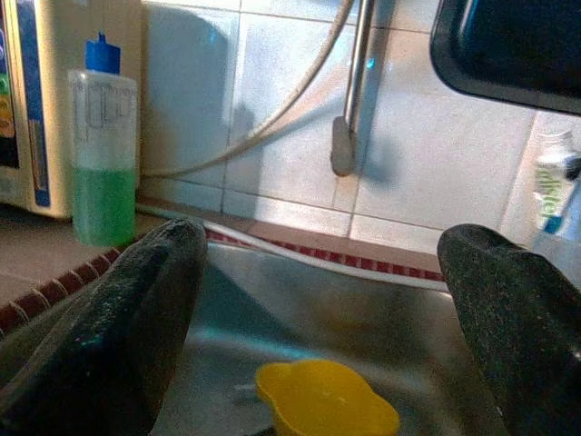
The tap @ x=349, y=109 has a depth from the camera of four hundred forty-one millimetres.
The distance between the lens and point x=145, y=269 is sixty-nine millimetres.
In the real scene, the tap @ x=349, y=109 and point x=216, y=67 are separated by one hundred ninety-three millimetres, point to point.
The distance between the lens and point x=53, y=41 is three hundred thirty-five millimetres.
